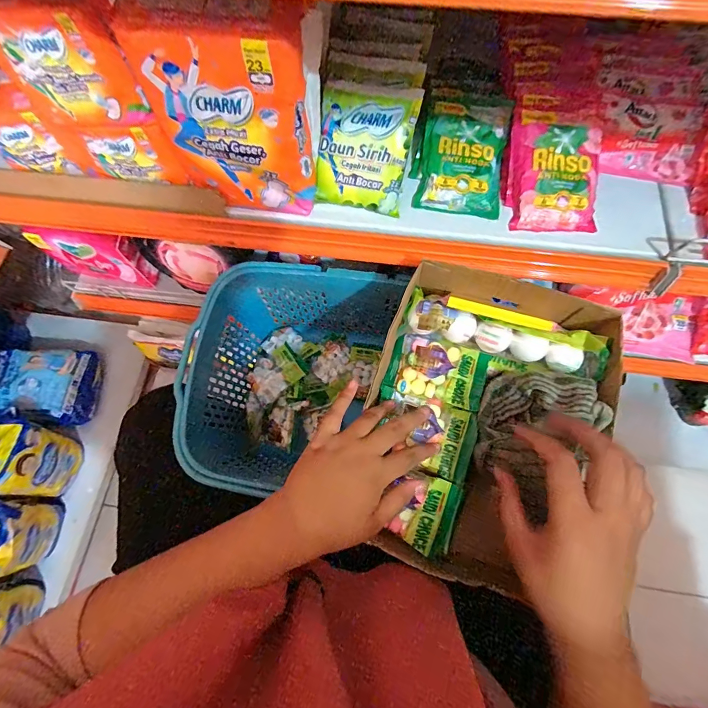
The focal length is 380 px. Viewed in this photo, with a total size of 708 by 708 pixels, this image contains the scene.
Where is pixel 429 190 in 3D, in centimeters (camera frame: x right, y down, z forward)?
(8.6, -18.5, 42.5)

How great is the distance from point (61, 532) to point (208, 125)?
3.253 ft

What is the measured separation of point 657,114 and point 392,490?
0.52 meters

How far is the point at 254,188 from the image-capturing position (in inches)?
15.88

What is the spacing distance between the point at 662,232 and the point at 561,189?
0.393ft

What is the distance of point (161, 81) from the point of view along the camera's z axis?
0.31m

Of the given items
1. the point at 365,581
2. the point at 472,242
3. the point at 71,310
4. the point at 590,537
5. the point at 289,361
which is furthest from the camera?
the point at 71,310

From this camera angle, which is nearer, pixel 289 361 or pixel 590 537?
pixel 590 537

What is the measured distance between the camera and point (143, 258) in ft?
2.11

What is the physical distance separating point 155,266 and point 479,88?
0.57 m

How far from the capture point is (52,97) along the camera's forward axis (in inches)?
13.44

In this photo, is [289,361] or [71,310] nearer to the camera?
[289,361]

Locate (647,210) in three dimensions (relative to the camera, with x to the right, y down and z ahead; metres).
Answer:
(0.328, -0.161, 0.420)

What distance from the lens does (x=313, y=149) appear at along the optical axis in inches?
15.38

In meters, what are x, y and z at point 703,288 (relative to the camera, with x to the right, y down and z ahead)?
(0.390, -0.073, 0.420)

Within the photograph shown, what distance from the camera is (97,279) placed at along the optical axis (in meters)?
0.68

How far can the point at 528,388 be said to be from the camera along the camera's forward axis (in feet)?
1.22

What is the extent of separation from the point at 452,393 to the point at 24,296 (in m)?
1.17

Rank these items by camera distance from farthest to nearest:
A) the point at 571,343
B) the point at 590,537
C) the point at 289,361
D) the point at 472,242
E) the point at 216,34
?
the point at 289,361
the point at 472,242
the point at 571,343
the point at 216,34
the point at 590,537

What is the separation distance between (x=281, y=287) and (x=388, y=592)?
0.39m

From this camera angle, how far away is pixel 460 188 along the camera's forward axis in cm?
42.0

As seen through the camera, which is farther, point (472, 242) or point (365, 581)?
point (472, 242)

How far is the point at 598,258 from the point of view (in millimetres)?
416
